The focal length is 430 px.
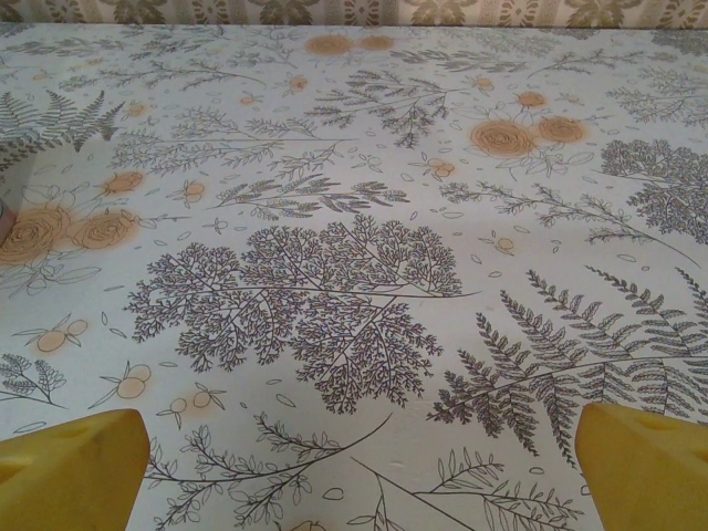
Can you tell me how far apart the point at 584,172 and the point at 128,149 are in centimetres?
28.4

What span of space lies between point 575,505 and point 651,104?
0.285m

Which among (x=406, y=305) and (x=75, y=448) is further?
(x=406, y=305)

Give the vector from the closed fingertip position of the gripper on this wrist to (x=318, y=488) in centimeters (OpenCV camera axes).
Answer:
(-1.5, 4.2, 5.6)

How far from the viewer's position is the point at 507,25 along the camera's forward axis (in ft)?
1.302

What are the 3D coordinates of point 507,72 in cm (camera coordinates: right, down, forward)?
(11.7, -15.0, 33.3)

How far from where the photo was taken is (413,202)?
0.241 meters

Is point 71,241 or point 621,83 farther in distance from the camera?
point 621,83

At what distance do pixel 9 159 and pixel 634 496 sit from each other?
35.1 centimetres

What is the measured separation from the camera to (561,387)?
0.171 metres

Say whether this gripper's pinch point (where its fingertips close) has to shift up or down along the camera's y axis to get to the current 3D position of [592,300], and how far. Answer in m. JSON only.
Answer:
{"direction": "up", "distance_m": 0.019}

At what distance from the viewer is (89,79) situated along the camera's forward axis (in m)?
0.336

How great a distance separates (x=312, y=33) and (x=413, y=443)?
35.7 centimetres

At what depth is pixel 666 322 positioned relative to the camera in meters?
0.189

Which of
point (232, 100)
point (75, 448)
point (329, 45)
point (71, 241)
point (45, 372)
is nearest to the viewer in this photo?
point (75, 448)

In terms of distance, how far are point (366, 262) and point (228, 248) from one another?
0.071 meters

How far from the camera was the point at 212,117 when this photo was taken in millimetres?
298

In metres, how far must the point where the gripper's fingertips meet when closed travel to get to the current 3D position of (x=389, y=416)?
0.076

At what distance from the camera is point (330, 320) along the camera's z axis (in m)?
0.193

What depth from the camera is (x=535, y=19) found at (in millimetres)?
391

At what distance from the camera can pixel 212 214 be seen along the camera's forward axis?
23.7cm

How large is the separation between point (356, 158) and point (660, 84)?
243 millimetres

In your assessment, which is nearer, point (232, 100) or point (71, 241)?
point (71, 241)

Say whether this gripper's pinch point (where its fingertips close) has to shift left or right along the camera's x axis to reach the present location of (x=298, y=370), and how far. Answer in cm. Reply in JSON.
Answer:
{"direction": "left", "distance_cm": 2.5}

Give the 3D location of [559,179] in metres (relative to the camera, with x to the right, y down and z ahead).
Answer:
(0.118, -0.050, 0.251)

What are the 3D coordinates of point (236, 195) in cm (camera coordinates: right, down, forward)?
(-6.9, -4.0, 24.7)

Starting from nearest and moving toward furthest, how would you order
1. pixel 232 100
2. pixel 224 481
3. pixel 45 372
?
pixel 224 481 < pixel 45 372 < pixel 232 100
